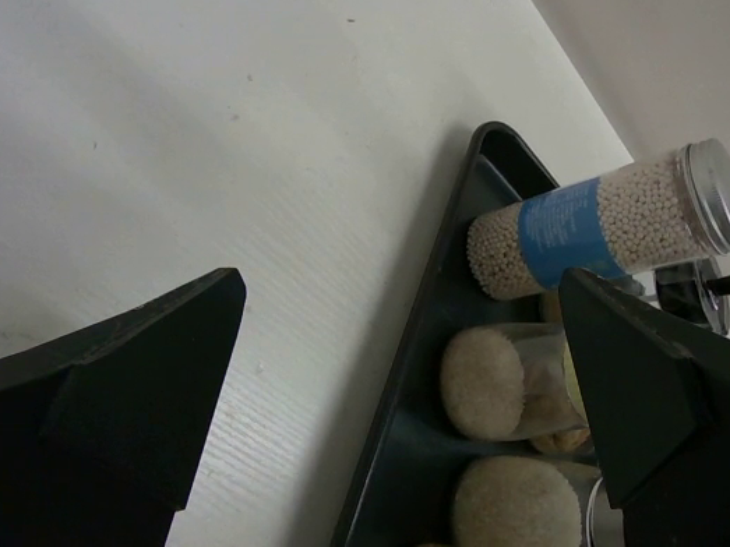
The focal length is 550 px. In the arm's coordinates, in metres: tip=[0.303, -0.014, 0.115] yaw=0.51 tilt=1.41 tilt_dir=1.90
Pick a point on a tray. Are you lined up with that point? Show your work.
Tray: at (413, 462)
Spot straight below the gripper: (211, 339)
Error right in the picture ≈ 0.114 m
Error up in the picture ≈ -0.041 m
Picture right, in the arm's axes = (cos(yaw), sin(yaw)) = (cos(0.51), sin(0.51)) = (0.873, 0.488)
Picture up, in the arm's axes = (-sin(yaw), cos(yaw)) = (-0.488, 0.873)
Move = error right × picture right + error up × picture up = 0.114 × (0.873, 0.488) + (-0.041) × (-0.488, 0.873) = (0.120, 0.020) m
New position = tip + move = (0.303, -0.014) + (0.120, 0.020) = (0.423, 0.006) m
Length of the move = √(0.120² + 0.020²) = 0.122 m
Lined up (within 0.02 m)? 0.122 ≥ 0.02, so no
